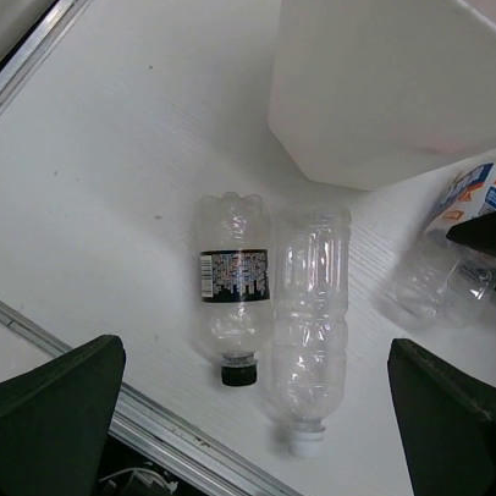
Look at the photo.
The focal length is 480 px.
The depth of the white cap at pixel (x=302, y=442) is 40 centimetres.
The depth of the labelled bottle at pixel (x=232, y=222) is 38 centimetres.
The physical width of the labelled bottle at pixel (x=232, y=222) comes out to 5 centimetres.
